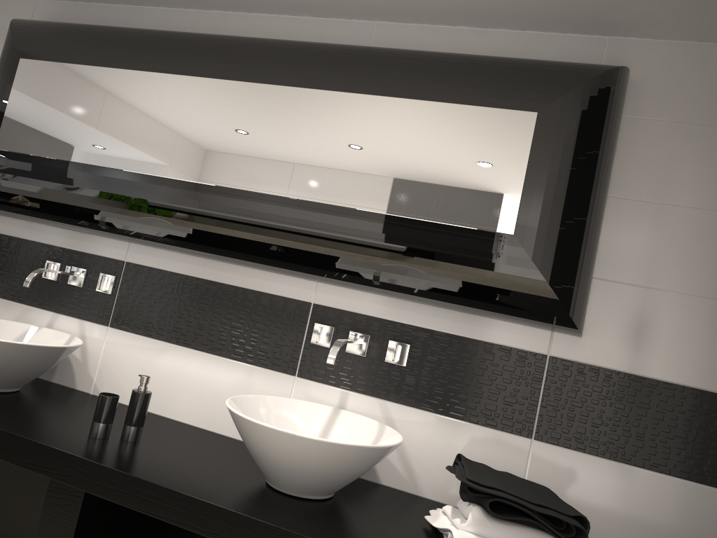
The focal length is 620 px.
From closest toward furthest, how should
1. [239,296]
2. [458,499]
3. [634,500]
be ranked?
[634,500]
[458,499]
[239,296]

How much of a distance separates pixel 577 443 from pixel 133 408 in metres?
1.43

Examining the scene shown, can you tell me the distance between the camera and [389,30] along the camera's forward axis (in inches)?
94.7

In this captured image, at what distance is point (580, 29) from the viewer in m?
2.15

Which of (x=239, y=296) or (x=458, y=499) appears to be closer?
(x=458, y=499)

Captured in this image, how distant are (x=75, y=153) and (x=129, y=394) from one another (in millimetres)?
972

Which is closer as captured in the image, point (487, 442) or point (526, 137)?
point (526, 137)

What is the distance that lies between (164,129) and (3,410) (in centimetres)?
111

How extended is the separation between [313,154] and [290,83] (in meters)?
0.29

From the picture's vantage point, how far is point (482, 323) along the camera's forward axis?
213 centimetres

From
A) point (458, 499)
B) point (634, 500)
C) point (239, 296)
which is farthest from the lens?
point (239, 296)

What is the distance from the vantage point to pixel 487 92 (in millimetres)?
1992

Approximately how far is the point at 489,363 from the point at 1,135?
214 centimetres

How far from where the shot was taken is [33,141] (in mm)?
2491

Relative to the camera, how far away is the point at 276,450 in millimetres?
1704

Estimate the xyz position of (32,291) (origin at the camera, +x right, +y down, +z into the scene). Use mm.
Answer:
(-1419, 185, 2701)

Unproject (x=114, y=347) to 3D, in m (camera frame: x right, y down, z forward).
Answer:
(-1.00, 0.40, 2.54)

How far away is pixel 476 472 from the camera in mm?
1786

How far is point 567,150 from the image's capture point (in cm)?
190

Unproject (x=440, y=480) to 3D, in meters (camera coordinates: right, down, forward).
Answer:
(0.28, 0.78, 2.09)

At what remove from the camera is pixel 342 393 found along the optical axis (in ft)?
7.33

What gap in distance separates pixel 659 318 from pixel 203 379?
5.38 feet
